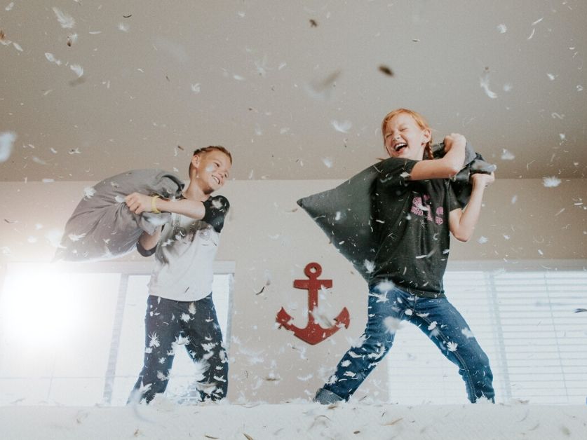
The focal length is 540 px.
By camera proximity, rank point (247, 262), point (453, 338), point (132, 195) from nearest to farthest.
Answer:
point (453, 338), point (132, 195), point (247, 262)

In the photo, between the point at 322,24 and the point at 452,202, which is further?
the point at 322,24

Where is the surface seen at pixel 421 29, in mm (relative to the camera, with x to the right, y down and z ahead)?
(430, -637, 1783)

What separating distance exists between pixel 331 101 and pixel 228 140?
17.8 inches

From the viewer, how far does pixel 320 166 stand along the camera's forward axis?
226 cm

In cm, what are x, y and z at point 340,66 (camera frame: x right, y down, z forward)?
(17, -55, 192)

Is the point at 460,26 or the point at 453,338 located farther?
the point at 460,26

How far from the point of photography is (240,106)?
6.85ft

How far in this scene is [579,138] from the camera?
7.28 ft

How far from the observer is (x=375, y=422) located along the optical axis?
30.8 inches

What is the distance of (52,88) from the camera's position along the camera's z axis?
2022 mm

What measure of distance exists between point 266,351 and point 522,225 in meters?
1.20

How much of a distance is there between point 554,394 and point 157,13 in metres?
2.00

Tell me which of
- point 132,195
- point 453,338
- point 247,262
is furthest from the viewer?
point 247,262

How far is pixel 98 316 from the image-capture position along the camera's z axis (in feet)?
6.76

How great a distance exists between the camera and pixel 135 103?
6.78 ft

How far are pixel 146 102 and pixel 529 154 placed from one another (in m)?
1.60

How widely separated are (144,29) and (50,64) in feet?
1.31

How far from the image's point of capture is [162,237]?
1.65m

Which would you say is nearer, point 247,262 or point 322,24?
point 322,24

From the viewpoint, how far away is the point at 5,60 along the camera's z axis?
193cm

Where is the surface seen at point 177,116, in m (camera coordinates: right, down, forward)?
(-0.45, -0.40, 2.12)

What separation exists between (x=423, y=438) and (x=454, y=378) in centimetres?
141
